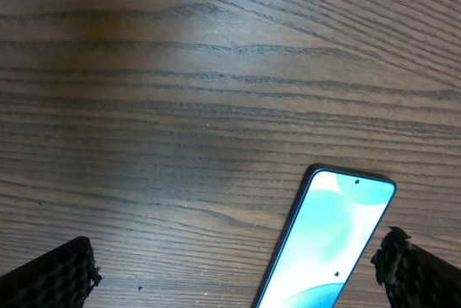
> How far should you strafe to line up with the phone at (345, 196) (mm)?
Right by 86 millimetres.
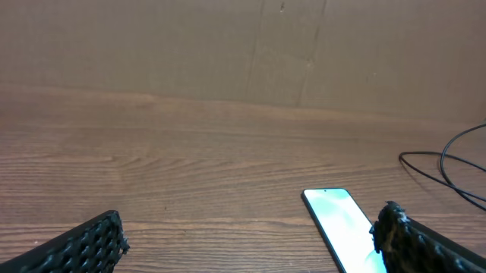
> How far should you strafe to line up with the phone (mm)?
Right by 131 millimetres.
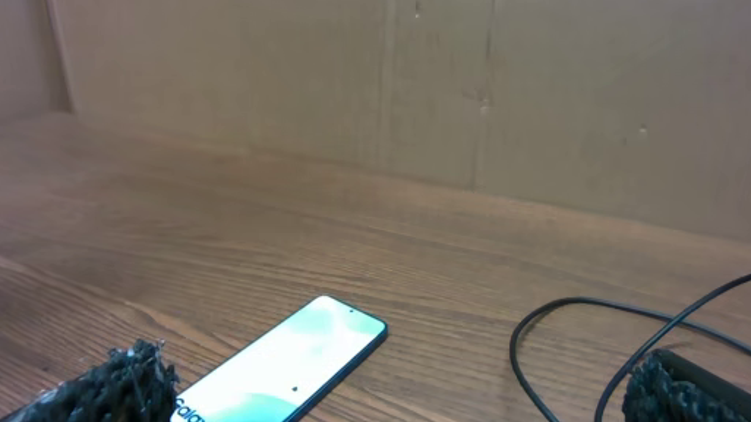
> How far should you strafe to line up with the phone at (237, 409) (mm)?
Left by 112 millimetres.
